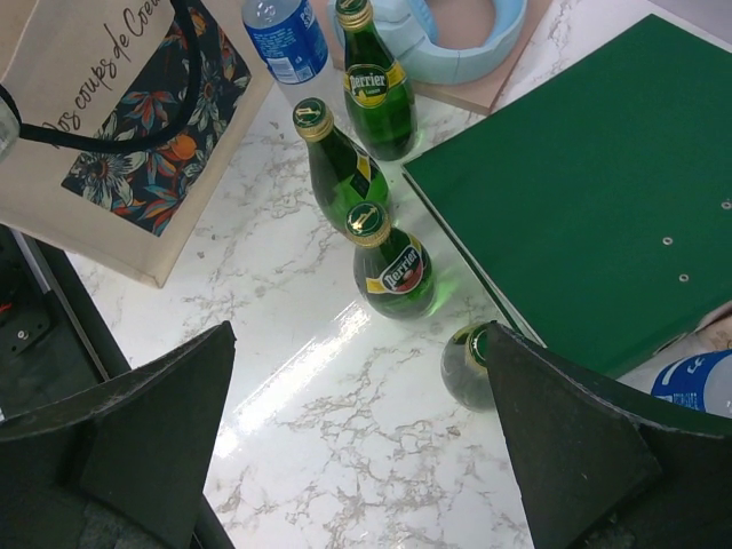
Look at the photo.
Would the test x > width / 2 evaluate to true for the bag seen at (103,69)?
Answer:
no
If the camera were level and pointing due north, would the bag seen at (103,69) be toward the west or east?
Answer:
west
Plotting raw top-origin pixel (x, y) centers on a standard y-up chart, which point sits nearer the chart's top, the green-capped bottle seen at (380,96) or the bottle cap seen at (367,220)?
Answer:
the bottle cap
